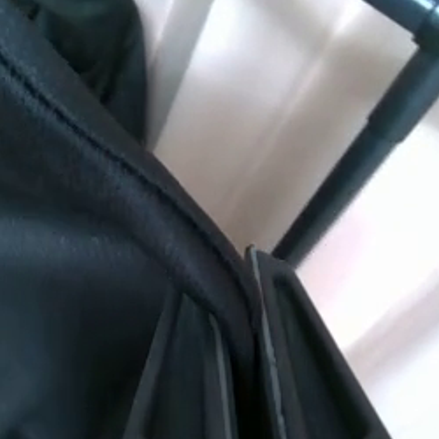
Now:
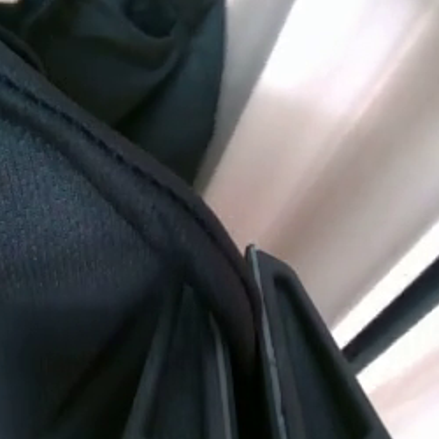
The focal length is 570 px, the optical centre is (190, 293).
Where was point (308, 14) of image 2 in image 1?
[213, 57]
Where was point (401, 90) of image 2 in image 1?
[292, 124]
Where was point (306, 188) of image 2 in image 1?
[223, 206]
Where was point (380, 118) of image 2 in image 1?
[278, 148]
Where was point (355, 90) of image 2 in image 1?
[256, 122]
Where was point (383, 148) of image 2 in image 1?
[283, 174]
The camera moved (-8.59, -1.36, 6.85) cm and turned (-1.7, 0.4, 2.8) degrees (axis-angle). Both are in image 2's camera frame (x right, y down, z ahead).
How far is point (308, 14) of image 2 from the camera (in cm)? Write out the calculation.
Match in image 1: (213, 57)
Lens distortion: small
Without the rotation = (213, 57) rotated by (1.7, -0.4, -2.8) degrees = (197, 36)
Shift in x = 197 - 308 = -111 px
Pixels from centre = 197 - 190 = 7 px
Depth = (focal length * move right - pixels from centre * move ahead) / shift = (570 * (-8.59) - 7 * 6.85) / (-111) = (-4896.3 - 47.95) / (-111) = -4944.25 / (-111) = 44.5 cm
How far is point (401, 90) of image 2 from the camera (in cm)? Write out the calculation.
Match in image 1: (292, 124)
Lens distortion: small
Without the rotation = (292, 124) rotated by (1.7, -0.4, -2.8) degrees = (280, 101)
Shift in x = 280 - 401 = -121 px
Pixels from centre = 280 - 190 = 90 px
Depth = (focal length * move right - pixels from centre * move ahead) / shift = (570 * (-8.59) - 90 * 6.85) / (-121) = (-4896.3 - 616.5) / (-121) = -5512.8 / (-121) = 45.6 cm
